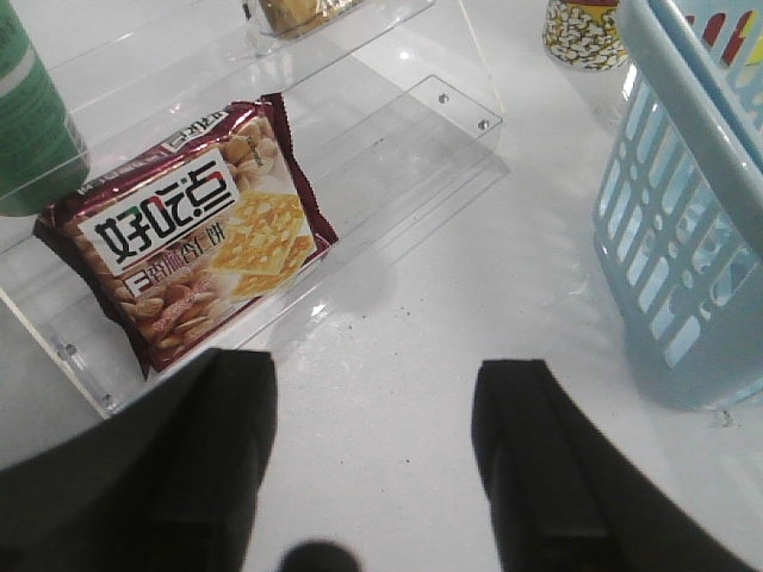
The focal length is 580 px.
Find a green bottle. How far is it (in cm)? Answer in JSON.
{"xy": [43, 157], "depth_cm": 29.6}
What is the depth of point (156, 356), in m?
0.340
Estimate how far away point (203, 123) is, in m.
0.325
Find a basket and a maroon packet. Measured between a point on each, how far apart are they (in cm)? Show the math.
Basket: at (680, 205), depth ≈ 30.3 cm
Maroon packet: at (205, 223), depth ≈ 32.6 cm
Difference across the image ≈ 25.2 cm
Depth difference = 32.6 - 30.3 = 2.3 cm
Distance = √(difference across the image² + depth difference²) = √(25.2² + 2.3²) = 25.3 cm
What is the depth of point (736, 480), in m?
0.340
